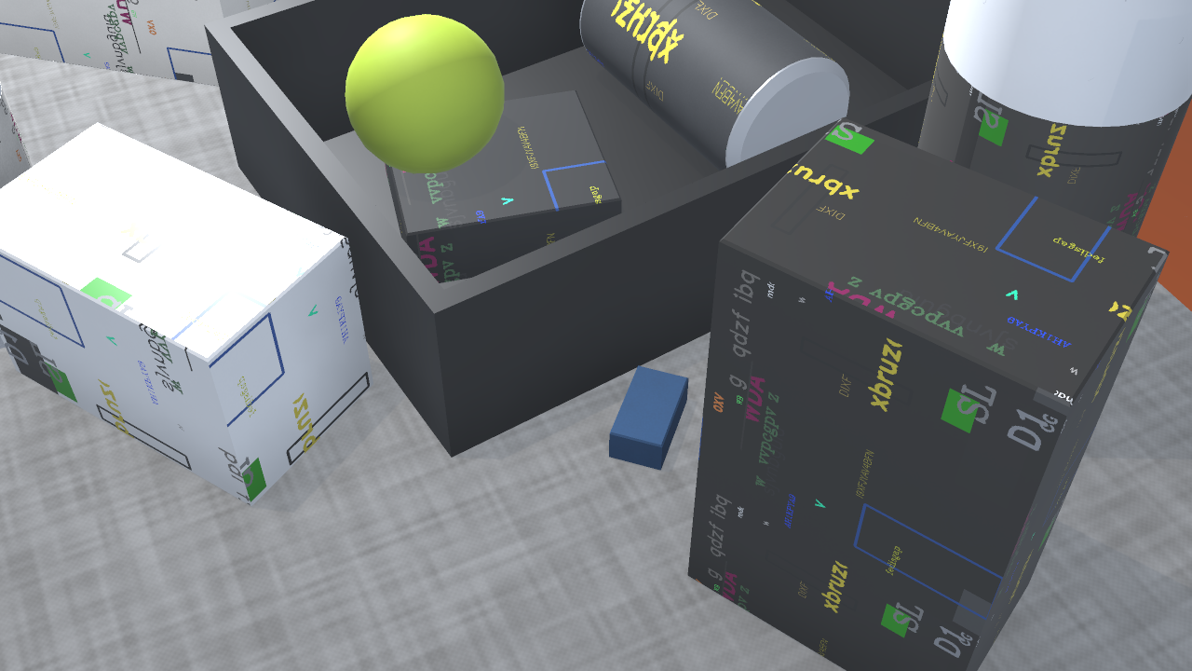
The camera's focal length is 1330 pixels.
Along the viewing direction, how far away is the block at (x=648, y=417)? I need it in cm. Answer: It's roughly 48.4 centimetres from the lens.
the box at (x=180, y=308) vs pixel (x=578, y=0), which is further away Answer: I'd go with pixel (x=578, y=0).
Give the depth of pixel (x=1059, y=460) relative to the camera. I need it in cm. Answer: 34.1 centimetres, roughly.
